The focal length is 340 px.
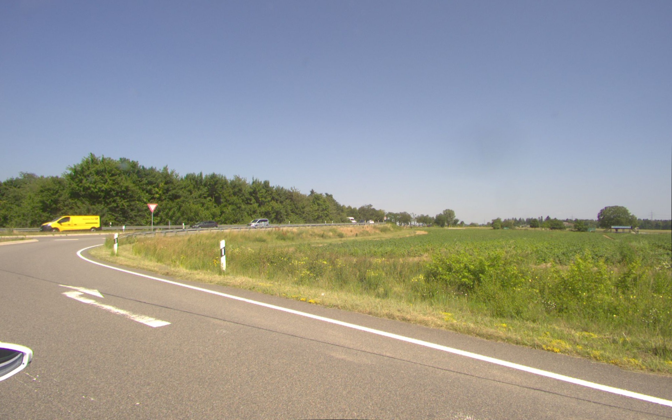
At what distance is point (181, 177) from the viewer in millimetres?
59168

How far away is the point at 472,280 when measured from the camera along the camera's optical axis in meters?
8.07

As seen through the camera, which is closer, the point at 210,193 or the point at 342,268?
the point at 342,268

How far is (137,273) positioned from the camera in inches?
403

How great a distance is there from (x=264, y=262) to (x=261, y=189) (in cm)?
6300

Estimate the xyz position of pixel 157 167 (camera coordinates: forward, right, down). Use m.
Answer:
(56.55, -29.40, -7.78)

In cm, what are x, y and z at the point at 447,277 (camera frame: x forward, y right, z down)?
(876, 282, 149)

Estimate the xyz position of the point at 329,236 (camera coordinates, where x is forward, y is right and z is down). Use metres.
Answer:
(62.14, -1.25, 3.55)

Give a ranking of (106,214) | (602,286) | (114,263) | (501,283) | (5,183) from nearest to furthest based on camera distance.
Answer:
(602,286) < (501,283) < (114,263) < (106,214) < (5,183)

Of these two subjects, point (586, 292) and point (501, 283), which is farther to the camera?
point (501, 283)

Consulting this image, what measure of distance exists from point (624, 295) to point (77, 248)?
79.4 ft

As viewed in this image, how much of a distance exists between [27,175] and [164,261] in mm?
68622

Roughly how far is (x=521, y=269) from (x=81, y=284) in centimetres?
1088

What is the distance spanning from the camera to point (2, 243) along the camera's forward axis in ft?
68.8

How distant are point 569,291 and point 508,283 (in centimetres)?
115

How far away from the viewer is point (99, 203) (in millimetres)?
46764

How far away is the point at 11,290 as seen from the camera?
7360mm

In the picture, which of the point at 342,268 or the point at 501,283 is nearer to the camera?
the point at 501,283

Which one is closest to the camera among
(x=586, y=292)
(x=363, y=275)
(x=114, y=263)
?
(x=586, y=292)

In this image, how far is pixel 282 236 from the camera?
48550 millimetres

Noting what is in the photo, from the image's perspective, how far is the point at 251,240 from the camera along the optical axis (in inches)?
1677

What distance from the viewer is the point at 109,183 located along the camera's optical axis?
155 ft

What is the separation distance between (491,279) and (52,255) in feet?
58.7
